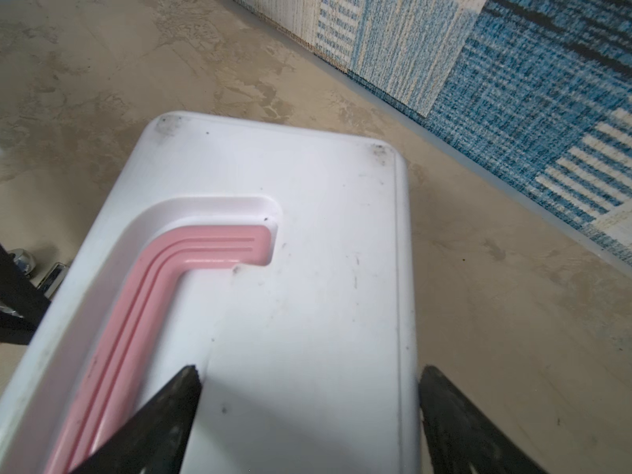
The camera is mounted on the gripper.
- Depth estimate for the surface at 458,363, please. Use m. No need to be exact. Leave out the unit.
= 0.22
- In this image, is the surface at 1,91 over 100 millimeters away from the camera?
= Yes.
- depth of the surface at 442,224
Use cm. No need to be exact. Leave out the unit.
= 27
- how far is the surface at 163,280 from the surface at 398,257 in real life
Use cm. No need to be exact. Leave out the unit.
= 10
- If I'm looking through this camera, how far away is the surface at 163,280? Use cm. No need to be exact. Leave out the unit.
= 11
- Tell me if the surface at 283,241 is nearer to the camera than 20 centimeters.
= Yes.
